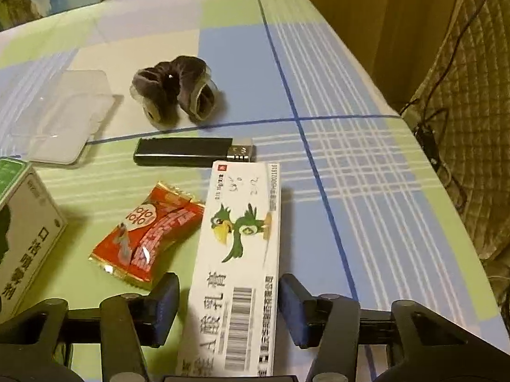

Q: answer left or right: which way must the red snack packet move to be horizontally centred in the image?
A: right
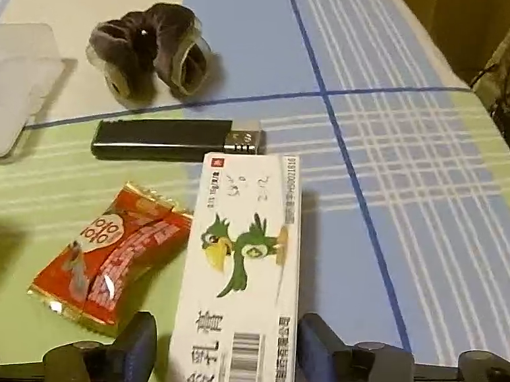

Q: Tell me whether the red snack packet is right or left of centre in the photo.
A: left
